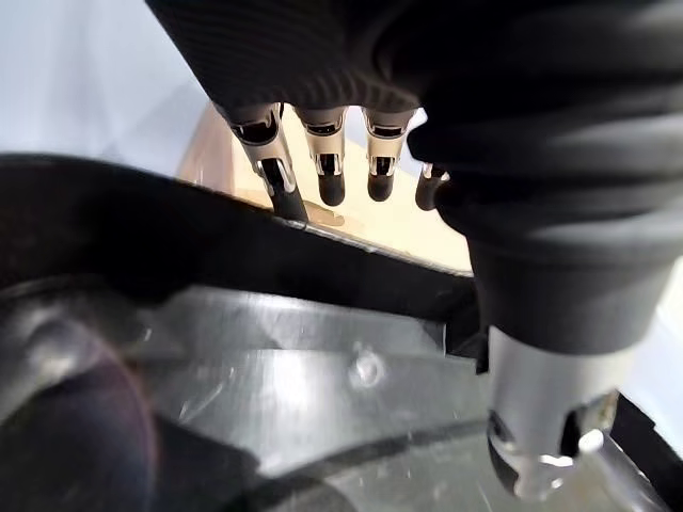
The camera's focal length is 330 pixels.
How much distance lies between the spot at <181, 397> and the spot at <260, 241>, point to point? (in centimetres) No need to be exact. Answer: They're about 7 cm apart.
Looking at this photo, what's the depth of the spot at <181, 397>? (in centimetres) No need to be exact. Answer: Looks like 13 cm.
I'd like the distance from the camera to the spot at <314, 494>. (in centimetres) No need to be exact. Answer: I'd say 13 cm.
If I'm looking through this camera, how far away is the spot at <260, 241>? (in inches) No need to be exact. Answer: It's 5 in away.
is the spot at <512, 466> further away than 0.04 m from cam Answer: Yes.
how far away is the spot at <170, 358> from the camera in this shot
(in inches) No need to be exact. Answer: It's about 5 in away.
